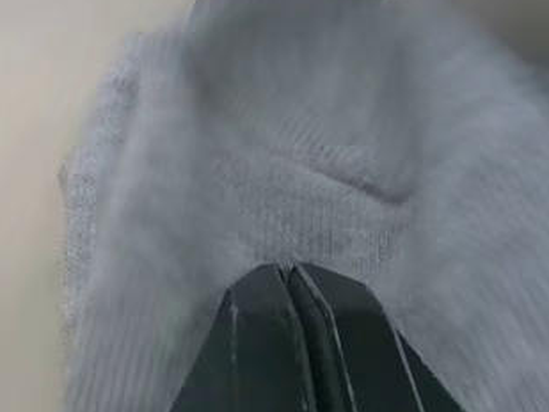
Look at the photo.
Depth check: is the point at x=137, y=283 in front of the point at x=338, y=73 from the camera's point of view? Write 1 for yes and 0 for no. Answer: 1
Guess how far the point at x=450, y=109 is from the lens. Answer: about 11.6 cm
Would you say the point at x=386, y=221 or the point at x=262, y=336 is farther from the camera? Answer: the point at x=386, y=221
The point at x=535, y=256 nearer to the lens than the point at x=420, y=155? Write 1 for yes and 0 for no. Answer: 1
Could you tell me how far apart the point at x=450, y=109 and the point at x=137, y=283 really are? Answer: about 6.0 cm
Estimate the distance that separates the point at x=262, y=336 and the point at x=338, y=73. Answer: about 6.5 cm
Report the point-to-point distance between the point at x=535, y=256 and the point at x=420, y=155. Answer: about 2.8 cm
